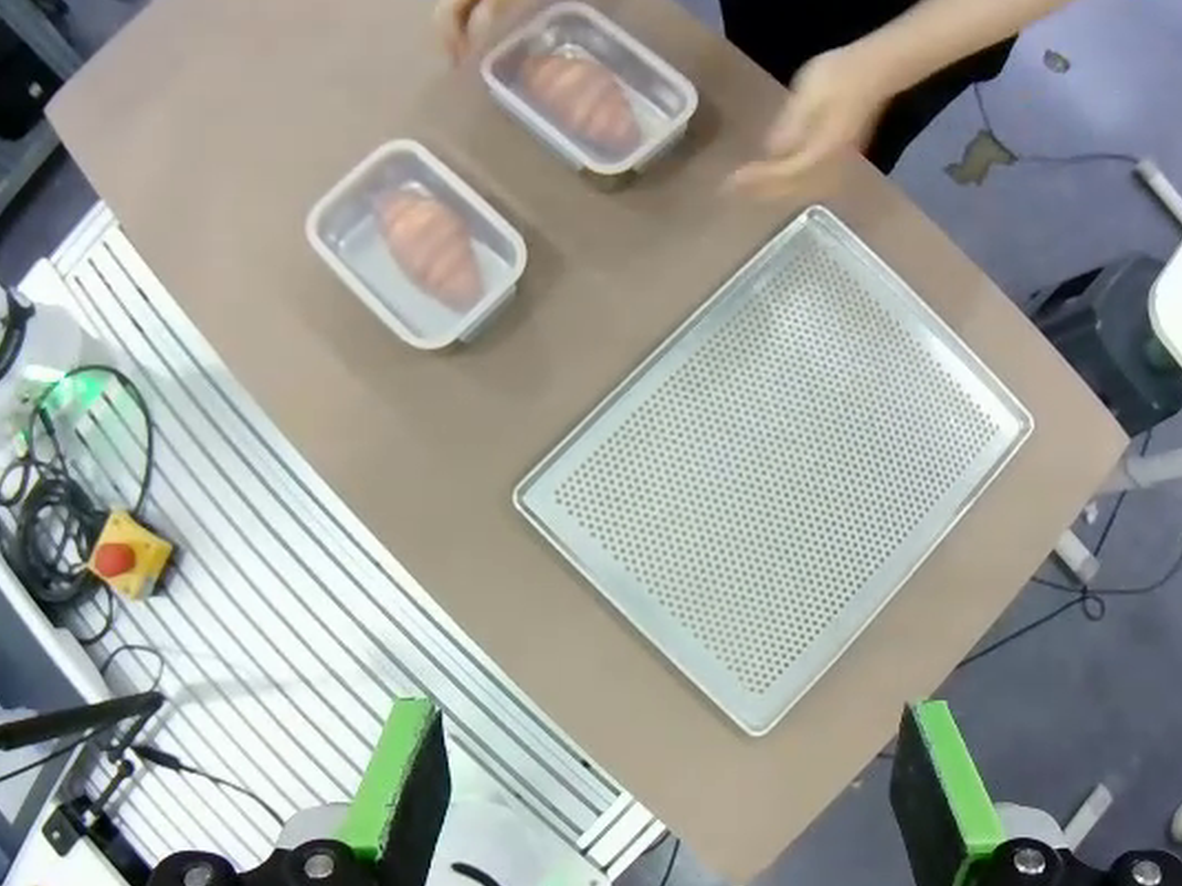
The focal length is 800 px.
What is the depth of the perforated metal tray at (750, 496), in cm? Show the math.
Real size ≈ 30.4 cm
Opposite edges: (663, 348), (900, 585)
Apparent size = √((900 − 663)² + (585 − 348)²) = 335 px
Distance from the camera = focal length × real size / apparent size = 800 × 30.4 / 335 = 72.6 cm
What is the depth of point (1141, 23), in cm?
184.5
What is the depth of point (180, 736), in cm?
77.3
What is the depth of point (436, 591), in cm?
67.7
